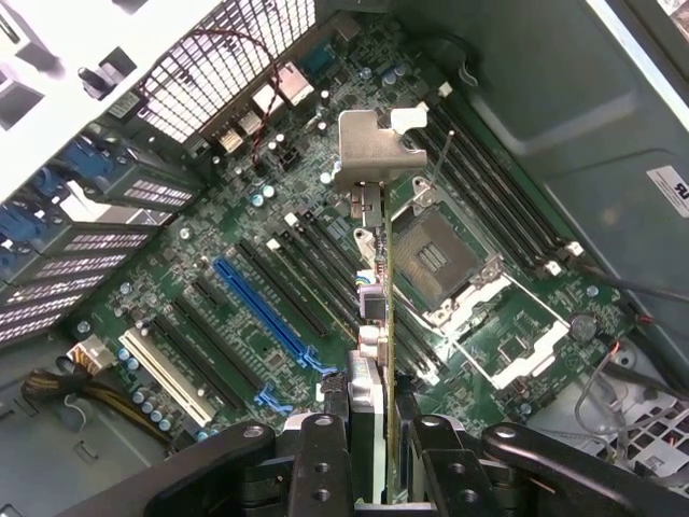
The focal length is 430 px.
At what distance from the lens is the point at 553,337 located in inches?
10.39

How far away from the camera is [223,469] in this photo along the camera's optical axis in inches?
3.53

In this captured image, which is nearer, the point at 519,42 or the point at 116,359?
the point at 519,42

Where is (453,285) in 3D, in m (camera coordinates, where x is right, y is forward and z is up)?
(0.080, 0.306, -0.016)

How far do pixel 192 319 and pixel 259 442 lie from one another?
0.735 ft

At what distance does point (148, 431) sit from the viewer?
0.980ft

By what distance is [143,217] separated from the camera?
25.6 centimetres

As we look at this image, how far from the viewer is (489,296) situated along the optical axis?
0.975ft

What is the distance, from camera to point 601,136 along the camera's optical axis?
218mm

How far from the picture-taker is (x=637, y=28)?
0.509 ft

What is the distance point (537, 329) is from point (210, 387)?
0.243 metres

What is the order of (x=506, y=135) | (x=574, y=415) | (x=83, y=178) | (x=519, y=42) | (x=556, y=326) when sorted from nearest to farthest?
(x=83, y=178) → (x=519, y=42) → (x=556, y=326) → (x=506, y=135) → (x=574, y=415)

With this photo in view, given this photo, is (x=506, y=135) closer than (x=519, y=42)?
No

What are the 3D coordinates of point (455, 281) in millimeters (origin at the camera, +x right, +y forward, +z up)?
(81, 306, -13)

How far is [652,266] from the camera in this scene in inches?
10.28

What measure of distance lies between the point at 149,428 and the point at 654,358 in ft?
1.283

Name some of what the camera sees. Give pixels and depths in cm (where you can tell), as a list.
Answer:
- CPU socket [440,259]: 30.5 cm
- gpu [377,291]

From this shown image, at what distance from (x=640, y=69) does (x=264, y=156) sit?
21.7cm
